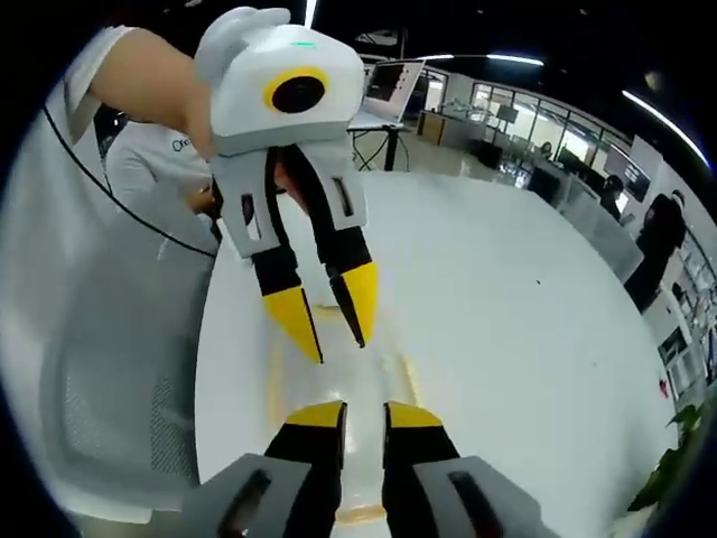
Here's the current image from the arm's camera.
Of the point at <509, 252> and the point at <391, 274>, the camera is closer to the point at <391, 274>.
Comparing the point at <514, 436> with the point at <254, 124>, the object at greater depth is the point at <514, 436>.
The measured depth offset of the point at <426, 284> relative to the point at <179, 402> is 0.154 m.
